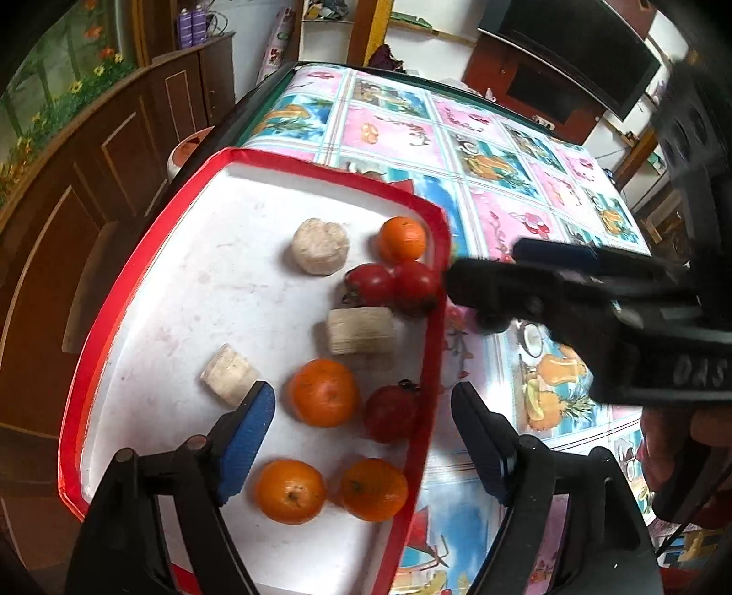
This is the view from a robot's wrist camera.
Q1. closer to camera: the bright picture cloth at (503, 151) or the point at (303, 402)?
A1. The point at (303, 402)

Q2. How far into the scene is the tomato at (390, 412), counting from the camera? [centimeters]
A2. Approximately 13.6 cm

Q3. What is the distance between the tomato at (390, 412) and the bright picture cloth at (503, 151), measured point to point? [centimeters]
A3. Approximately 42.9 cm

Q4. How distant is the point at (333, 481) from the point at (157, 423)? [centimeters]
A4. Approximately 10.9 cm

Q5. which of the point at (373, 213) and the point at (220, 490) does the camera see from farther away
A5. The point at (373, 213)

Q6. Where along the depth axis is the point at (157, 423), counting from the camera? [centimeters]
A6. Approximately 12.3 cm

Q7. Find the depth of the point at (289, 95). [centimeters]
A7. Approximately 30.4 cm

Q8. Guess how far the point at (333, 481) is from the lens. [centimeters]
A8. Approximately 13.6 cm

